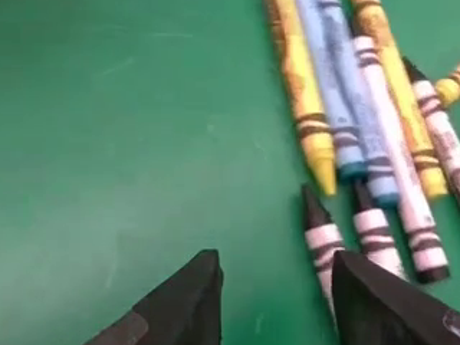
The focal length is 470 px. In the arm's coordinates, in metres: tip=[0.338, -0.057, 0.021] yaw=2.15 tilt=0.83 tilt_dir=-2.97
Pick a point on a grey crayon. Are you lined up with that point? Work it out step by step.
Grey crayon: pixel (318, 223)
Spot straight below the gripper: (252, 285)
Error right in the picture ≈ 0.015 m
Error up in the picture ≈ 0.016 m
Picture right, in the arm's axes = (cos(yaw), sin(yaw)) = (cos(2.15), sin(2.15)) = (-0.547, 0.837)
Picture up, in the arm's axes = (-sin(yaw), cos(yaw)) = (-0.837, -0.547)
Move = error right × picture right + error up × picture up = 0.015 × (-0.547, 0.837) + 0.016 × (-0.837, -0.547) = (-0.022, 0.004) m
New position = tip + move = (0.338, -0.057) + (-0.022, 0.004) = (0.316, -0.053) m
Distance to move = √((-0.022)² + 0.004²) = 0.022 m
Lined up (within 0.02 m)? 0.022 ≥ 0.02, so no
